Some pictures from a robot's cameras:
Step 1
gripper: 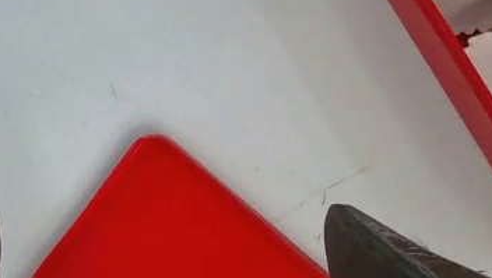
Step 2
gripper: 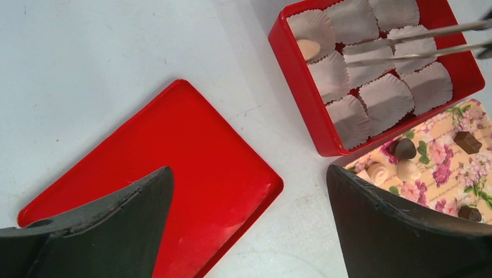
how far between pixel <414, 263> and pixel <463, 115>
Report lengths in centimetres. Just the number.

48.0

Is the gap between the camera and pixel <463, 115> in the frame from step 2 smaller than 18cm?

No

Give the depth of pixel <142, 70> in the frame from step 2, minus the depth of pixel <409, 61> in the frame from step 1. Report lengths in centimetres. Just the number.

4.9

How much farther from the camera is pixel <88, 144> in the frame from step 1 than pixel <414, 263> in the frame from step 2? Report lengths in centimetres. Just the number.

26.5

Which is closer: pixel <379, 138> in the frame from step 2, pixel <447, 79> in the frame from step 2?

pixel <379, 138> in the frame from step 2

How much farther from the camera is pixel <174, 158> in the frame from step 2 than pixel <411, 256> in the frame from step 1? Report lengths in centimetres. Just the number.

23.3

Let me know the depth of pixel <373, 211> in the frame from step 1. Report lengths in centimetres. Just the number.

30.6

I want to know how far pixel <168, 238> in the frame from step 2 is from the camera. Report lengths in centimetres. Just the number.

33.2

